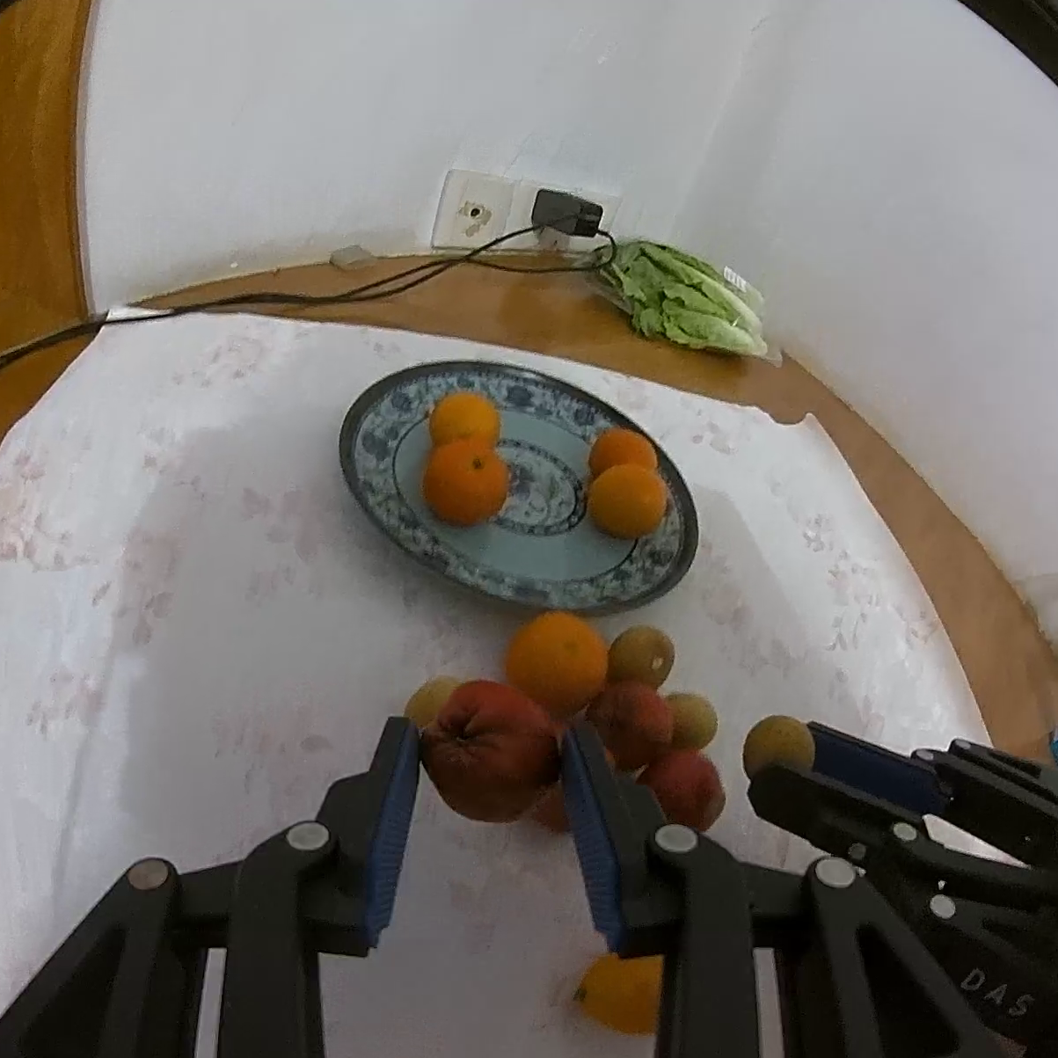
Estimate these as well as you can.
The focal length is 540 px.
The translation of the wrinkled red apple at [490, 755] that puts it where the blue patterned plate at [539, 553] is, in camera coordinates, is 0.9 inches right, 2.0 inches up and 4.9 inches forward.
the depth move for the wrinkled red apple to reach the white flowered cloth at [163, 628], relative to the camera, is farther
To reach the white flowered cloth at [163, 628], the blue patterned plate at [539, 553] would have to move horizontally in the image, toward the left.
